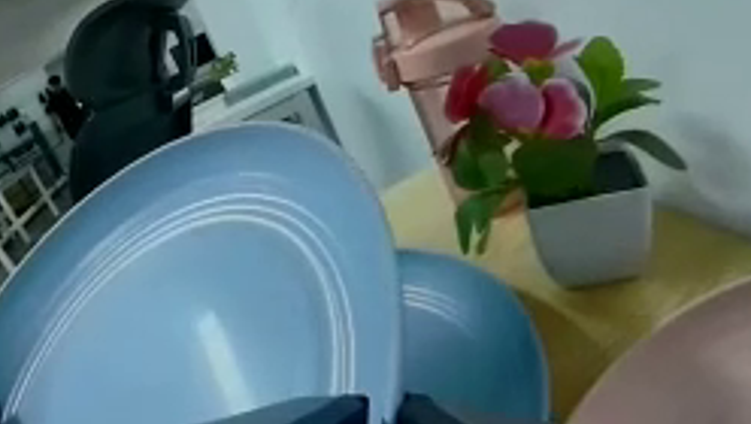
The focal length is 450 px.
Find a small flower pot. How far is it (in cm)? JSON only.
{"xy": [588, 240], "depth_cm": 23.0}
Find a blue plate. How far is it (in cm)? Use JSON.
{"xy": [476, 352], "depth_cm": 22.2}
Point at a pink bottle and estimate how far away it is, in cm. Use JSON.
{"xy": [428, 28], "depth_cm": 30.6}
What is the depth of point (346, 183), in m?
0.150
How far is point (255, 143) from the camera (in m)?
0.179
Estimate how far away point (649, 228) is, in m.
0.220
